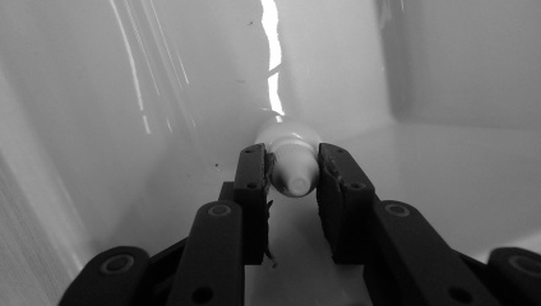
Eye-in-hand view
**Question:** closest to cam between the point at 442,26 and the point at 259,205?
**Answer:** The point at 259,205.

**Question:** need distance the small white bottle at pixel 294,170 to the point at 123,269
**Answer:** 57 mm.

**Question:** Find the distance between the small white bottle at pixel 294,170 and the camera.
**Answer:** 94 mm.

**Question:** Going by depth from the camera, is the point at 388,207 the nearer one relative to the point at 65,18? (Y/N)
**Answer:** Y.

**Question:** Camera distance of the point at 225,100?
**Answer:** 173 mm.

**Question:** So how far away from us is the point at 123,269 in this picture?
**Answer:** 55 mm.

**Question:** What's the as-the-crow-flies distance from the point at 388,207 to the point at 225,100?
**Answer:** 125 mm.

